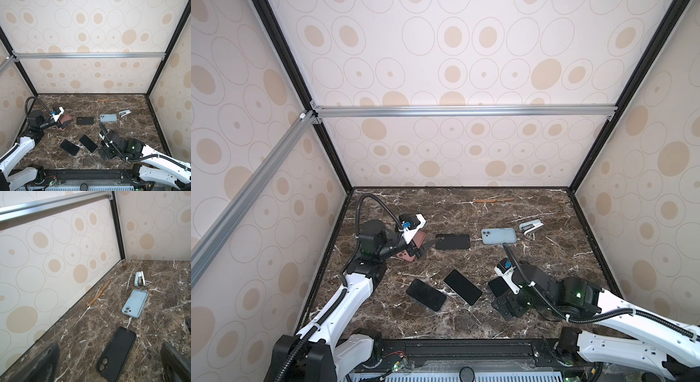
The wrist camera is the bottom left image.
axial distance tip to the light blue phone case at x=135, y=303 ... 32.7 centimeters
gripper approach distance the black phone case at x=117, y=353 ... 15.1 centimeters
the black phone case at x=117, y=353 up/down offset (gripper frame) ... Down by 23.7 centimeters
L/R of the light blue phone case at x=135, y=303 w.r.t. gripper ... Right
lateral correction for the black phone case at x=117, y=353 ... Right
